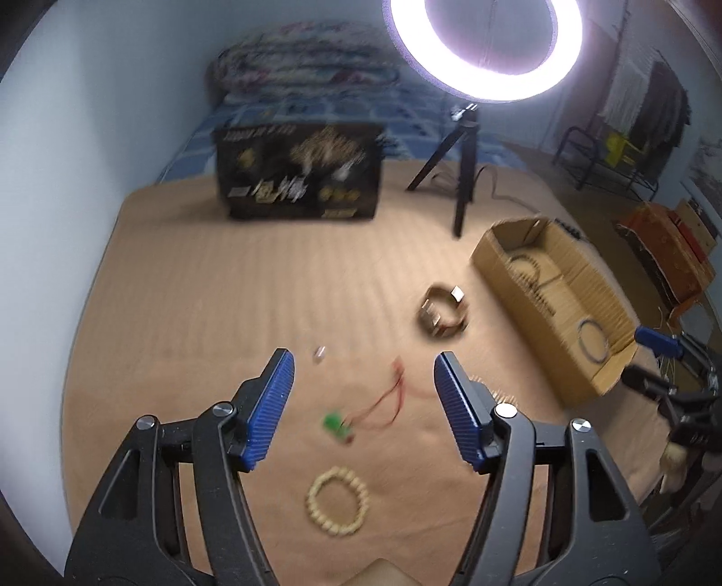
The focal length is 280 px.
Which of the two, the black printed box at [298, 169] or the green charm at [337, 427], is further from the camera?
The black printed box.

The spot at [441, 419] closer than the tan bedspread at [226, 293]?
Yes.

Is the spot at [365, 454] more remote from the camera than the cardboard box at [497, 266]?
No.

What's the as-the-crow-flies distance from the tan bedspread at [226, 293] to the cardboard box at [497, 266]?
0.336 m.

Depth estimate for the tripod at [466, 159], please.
0.358 m.

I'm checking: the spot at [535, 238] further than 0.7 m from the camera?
No.

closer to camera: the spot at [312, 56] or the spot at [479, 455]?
The spot at [479, 455].

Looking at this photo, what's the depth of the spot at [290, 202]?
0.380 m.

